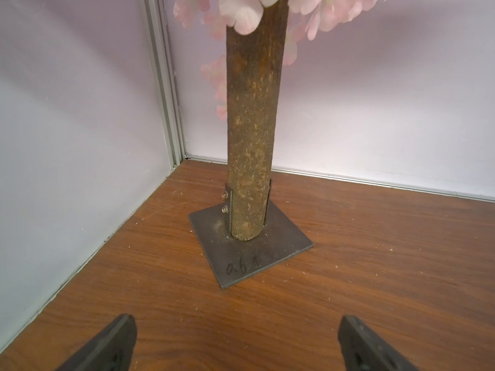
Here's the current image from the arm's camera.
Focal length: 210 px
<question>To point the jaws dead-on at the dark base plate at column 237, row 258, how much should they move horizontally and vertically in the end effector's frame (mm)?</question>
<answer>1mm to the right, then 100mm down.</answer>
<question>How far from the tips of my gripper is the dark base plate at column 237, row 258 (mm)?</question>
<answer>174mm.</answer>
